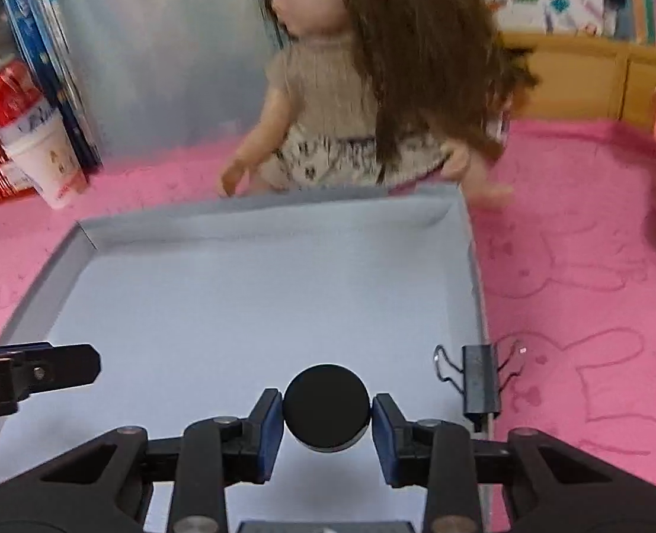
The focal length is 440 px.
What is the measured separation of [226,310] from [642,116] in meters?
0.403

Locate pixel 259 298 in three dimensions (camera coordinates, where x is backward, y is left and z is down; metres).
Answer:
(-0.270, 0.042, 0.020)

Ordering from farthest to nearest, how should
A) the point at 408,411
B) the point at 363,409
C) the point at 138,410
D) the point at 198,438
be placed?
the point at 138,410 → the point at 408,411 → the point at 363,409 → the point at 198,438

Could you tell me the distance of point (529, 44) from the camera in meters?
0.322

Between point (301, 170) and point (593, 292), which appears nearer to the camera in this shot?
point (593, 292)

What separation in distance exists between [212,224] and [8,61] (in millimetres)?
303

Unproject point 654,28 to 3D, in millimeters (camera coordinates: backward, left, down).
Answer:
(-281, -301, -228)

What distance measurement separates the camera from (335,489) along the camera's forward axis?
17.9cm

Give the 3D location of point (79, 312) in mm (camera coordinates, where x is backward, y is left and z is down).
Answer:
(-295, 187, 33)

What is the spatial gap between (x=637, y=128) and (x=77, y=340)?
0.504 m

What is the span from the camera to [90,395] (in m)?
0.239

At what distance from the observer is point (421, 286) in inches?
9.90

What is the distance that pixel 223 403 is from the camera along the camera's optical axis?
22.2 cm

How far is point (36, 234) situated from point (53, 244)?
2.10 inches

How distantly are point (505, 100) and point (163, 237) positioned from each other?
27.9 centimetres

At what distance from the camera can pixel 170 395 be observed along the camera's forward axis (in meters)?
0.231

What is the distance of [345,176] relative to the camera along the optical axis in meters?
0.339

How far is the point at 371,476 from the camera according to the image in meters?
0.180

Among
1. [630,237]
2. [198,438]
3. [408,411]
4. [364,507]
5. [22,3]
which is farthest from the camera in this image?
[22,3]

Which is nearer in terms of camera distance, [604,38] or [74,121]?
[604,38]

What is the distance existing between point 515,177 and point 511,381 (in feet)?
0.591

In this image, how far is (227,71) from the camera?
1.293 feet

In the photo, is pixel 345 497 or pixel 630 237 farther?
pixel 630 237
